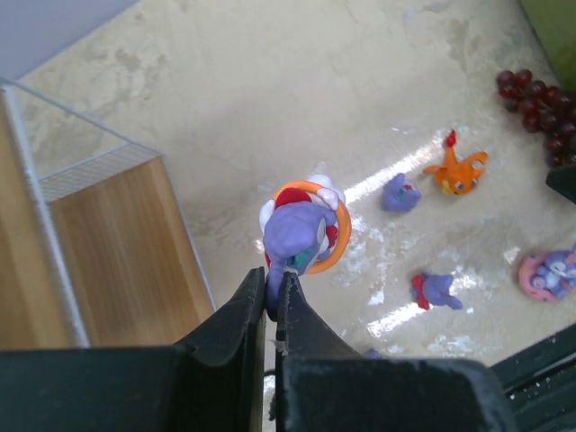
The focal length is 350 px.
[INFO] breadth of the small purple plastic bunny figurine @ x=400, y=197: 4.5 centimetres.
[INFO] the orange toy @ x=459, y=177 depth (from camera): 40.0 centimetres.
